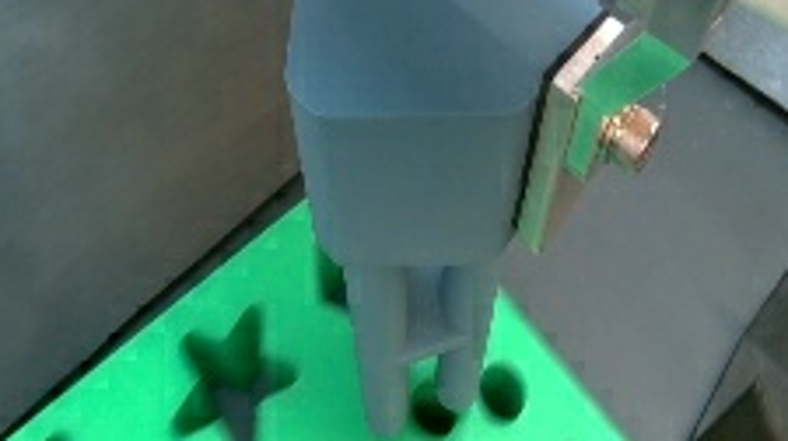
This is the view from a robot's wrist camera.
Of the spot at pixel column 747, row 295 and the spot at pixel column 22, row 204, the spot at pixel column 747, row 295 is lower.
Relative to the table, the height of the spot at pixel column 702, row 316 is zero centimetres.
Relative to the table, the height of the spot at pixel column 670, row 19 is twenty-two centimetres.
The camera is twenty-eight centimetres above the table.
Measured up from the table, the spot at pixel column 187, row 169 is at three centimetres.
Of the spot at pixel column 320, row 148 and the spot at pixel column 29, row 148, the spot at pixel column 29, row 148 is lower.
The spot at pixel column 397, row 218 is seventeen centimetres above the table.
